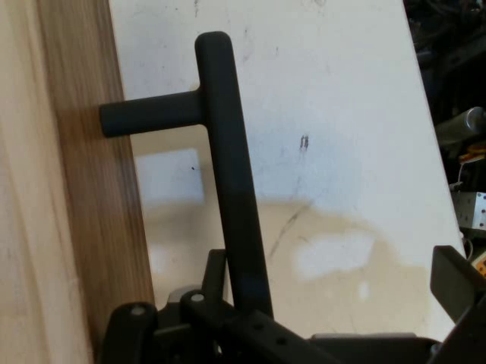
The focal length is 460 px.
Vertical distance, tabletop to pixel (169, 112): 8.2 cm
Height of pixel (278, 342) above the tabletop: 14.8 cm
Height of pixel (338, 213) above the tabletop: 0.0 cm
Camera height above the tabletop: 25.1 cm
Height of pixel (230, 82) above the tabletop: 9.2 cm
